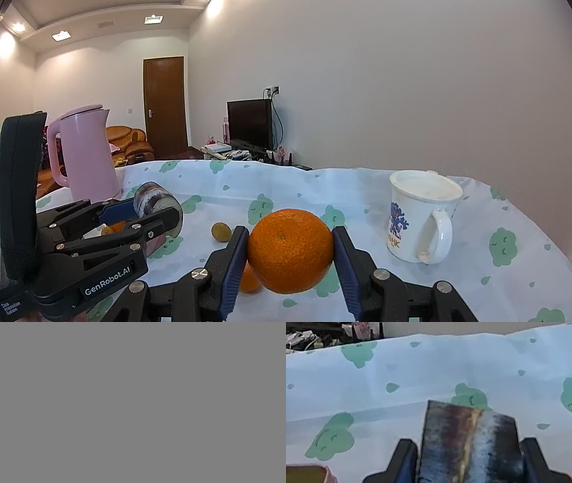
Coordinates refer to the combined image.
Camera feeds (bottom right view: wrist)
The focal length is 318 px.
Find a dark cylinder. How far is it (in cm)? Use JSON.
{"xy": [469, 461], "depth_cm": 9.9}
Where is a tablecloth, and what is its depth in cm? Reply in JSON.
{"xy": [425, 385], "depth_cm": 33.8}
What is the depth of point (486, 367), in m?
0.350
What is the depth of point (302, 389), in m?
0.317
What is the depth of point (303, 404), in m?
0.311
